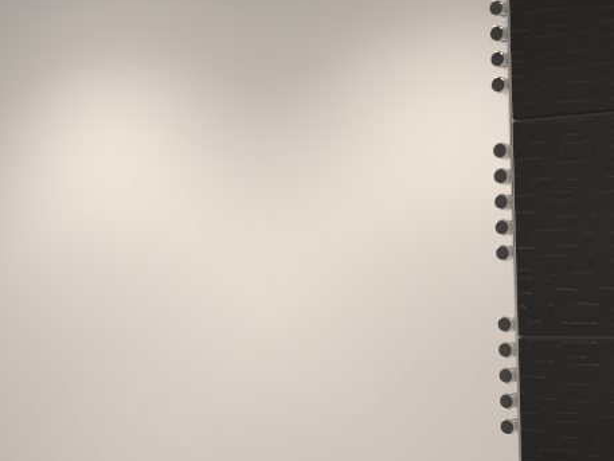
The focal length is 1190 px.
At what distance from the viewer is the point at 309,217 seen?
311 cm

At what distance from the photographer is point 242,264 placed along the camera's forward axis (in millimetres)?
3226

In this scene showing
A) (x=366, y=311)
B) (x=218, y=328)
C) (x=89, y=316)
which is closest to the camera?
(x=366, y=311)

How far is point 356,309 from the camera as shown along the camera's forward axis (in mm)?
3032

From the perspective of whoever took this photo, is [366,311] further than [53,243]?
No

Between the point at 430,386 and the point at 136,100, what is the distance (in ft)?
3.95

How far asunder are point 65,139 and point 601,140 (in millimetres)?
2378

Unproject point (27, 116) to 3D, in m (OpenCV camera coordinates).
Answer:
(-0.83, -0.34, 3.66)

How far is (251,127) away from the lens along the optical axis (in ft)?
10.5

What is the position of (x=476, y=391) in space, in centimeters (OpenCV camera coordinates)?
(41, 39, 285)

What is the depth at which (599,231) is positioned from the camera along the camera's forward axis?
146 centimetres

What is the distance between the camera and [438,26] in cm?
291

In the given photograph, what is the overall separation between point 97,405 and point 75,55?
1.02m

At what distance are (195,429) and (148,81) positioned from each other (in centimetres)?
98

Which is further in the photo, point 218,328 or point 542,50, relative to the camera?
point 218,328

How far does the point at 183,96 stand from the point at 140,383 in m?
0.82

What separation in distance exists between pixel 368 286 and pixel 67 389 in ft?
3.51

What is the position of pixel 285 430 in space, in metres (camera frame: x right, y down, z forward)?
(-0.06, 0.53, 3.15)

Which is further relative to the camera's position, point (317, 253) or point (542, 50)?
point (317, 253)

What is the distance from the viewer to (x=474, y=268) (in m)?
2.85

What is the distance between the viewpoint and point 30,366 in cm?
365

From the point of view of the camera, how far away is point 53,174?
3604mm

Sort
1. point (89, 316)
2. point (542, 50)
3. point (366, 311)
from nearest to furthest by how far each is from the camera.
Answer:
point (542, 50), point (366, 311), point (89, 316)
